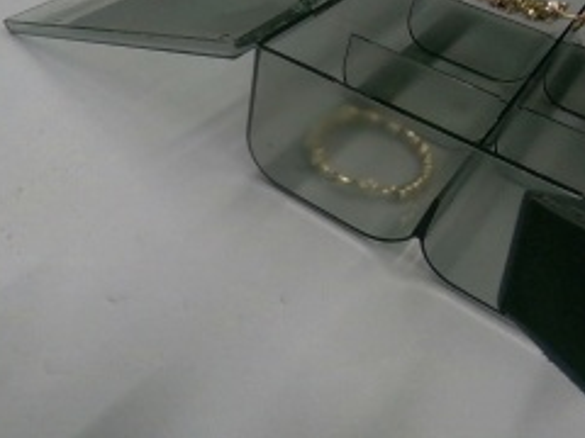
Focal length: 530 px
Query: Estimate the distance from the camera to the spot at column 15, row 283. Report lengths in centimetres.
Result: Around 13.1 cm.
Query: What depth would a depth sensor at the camera report for the spot at column 157, row 312? Report lengths in centimetres.
Result: Around 13.4 cm.
Query: What's the length of the vector from the spot at column 15, row 283 to the spot at column 430, row 317? Report lengths in centimetres.
Result: Around 11.3 cm.
Query: Depth check: is the spot at column 522, row 239 in front of the spot at column 54, row 427 from the camera's point of view?
Result: Yes.
